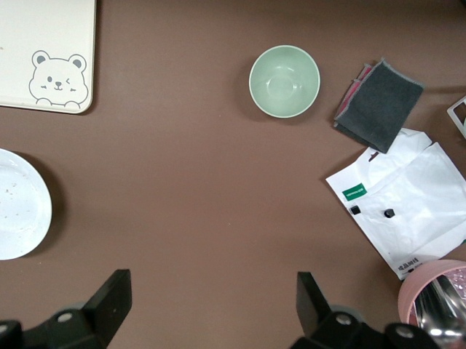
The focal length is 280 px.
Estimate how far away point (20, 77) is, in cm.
53.9
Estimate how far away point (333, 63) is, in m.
0.523
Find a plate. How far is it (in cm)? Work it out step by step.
Position in the image: (19, 204)
Opposite edges: (26, 161), (26, 254)
Apparent size = 254 - 161 = 93 px
Actual size: about 18.5 cm
Depth = focal length * actual size / apparent size = 280 * 18.5 / 93 = 55.7 cm
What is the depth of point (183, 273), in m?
0.586
